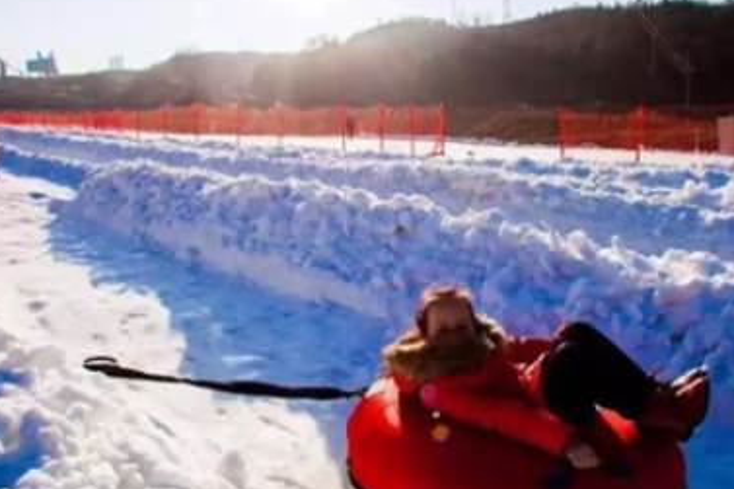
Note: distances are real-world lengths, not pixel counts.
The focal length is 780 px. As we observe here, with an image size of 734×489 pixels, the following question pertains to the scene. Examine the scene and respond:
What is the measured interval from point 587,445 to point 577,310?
2.70 meters

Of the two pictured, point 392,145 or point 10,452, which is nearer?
point 10,452

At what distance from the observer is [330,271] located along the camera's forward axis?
765 centimetres

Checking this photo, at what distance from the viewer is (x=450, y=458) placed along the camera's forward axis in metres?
3.42

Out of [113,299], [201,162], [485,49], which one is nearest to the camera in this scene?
[113,299]

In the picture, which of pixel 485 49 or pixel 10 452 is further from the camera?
pixel 485 49

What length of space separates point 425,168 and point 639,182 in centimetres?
391

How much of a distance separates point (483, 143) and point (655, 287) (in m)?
23.4

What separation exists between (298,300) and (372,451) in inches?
160

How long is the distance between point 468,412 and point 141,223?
8.23 metres

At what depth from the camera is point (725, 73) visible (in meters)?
57.7

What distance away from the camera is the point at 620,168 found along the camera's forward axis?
598 inches

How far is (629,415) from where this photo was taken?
11.7ft

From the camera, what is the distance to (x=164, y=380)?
5.39 m

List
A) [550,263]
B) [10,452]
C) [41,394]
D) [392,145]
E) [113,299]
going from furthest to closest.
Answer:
[392,145]
[113,299]
[550,263]
[41,394]
[10,452]

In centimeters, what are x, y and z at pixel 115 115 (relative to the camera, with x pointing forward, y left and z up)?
(4000, 1254, 638)

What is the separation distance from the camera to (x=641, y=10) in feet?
227

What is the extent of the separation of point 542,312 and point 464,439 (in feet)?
8.79

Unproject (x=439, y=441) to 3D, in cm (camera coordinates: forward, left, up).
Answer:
(352, -33, -90)

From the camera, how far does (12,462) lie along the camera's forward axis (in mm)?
3047

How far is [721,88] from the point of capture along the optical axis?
57.2m

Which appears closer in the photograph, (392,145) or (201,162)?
(201,162)

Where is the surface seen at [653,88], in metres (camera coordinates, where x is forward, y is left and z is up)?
(59.85, -21.73, 11.78)
